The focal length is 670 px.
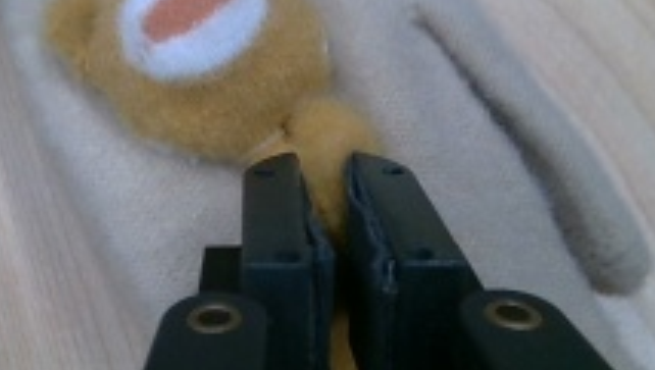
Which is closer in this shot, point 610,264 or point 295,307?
point 295,307

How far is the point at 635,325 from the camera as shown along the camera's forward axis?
5.86 inches

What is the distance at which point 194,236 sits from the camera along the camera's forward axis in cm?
10.5

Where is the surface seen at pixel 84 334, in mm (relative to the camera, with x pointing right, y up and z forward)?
(-52, -32, 138)

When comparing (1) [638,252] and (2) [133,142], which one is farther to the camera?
(1) [638,252]

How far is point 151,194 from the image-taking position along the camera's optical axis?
107 mm

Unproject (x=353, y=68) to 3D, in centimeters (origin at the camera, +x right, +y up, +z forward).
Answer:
(0.4, 2.0, 11.4)

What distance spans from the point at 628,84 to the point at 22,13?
0.137 meters

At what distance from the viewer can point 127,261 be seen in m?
0.106

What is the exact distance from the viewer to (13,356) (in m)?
0.135

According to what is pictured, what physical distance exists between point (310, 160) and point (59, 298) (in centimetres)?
7.2

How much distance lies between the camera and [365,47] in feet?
0.380

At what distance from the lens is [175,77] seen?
11.5cm

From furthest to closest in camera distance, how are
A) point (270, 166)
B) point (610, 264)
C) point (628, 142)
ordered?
point (628, 142) > point (610, 264) > point (270, 166)

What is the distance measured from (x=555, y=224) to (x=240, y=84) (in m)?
0.065

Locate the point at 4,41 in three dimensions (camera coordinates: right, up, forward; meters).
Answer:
(-0.080, 0.036, 0.156)

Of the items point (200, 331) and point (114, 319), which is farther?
point (114, 319)

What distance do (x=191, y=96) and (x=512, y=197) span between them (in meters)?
0.059

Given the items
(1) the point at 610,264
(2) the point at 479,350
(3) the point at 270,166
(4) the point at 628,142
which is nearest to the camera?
(2) the point at 479,350

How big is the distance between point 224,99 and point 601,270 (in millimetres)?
83

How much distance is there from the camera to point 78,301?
0.140m

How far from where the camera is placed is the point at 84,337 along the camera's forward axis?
0.451ft
